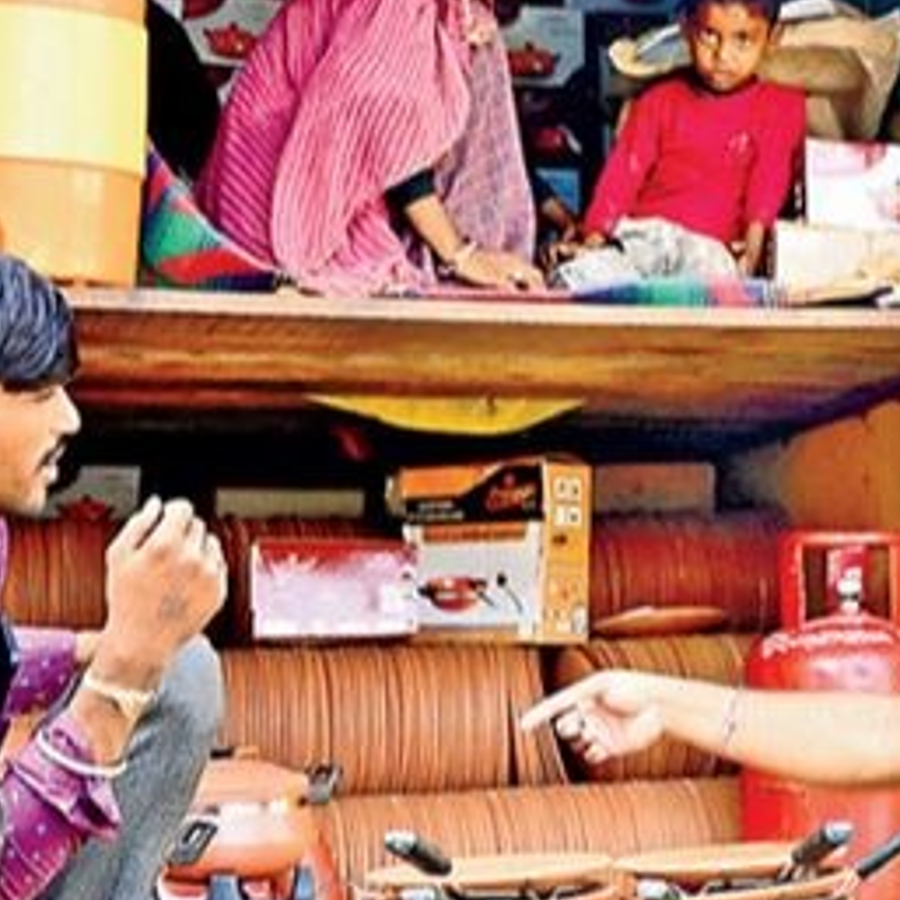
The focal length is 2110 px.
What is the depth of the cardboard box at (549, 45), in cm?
541.8
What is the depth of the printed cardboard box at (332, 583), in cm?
482.0
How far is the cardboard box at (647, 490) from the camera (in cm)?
547.7
